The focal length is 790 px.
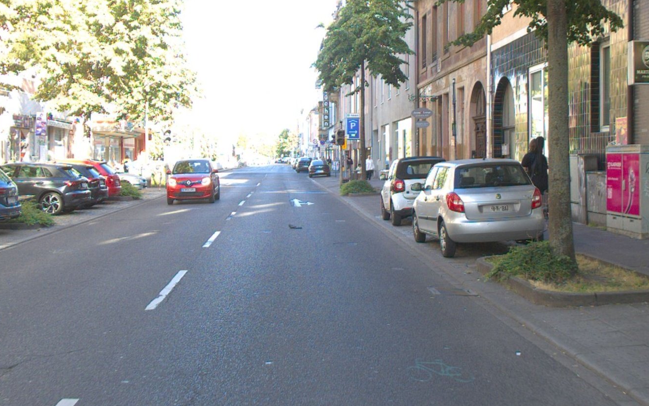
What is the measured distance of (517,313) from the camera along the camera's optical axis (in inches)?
326

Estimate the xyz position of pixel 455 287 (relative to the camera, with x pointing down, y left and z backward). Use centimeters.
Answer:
(101, -165, -1015)

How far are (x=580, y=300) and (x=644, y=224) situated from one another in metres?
5.95

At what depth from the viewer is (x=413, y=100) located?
3889 centimetres

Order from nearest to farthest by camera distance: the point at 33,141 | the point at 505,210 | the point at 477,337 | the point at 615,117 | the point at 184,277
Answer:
the point at 477,337 → the point at 184,277 → the point at 505,210 → the point at 615,117 → the point at 33,141

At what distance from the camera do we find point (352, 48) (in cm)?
3307

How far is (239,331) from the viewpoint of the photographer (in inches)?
284

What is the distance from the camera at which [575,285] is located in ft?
30.4

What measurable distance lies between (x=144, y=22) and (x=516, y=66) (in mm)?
13486

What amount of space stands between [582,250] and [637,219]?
2.98m

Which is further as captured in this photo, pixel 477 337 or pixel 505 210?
pixel 505 210

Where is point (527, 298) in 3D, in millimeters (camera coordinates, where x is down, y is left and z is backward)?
(1006, -2250, -8929)

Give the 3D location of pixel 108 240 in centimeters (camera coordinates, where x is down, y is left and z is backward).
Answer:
(69, 419, -1528)

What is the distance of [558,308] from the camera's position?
828 centimetres

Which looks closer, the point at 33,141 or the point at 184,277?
the point at 184,277

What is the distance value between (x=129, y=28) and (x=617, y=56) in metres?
18.1

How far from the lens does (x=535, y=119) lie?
21359 millimetres

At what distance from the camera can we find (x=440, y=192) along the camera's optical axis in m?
13.4

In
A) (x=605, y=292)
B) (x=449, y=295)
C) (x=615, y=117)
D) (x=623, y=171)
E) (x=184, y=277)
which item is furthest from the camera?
(x=615, y=117)

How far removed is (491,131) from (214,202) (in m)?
9.55

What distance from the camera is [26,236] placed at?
16.2 m

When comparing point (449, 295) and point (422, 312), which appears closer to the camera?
point (422, 312)

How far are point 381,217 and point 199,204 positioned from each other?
7342mm
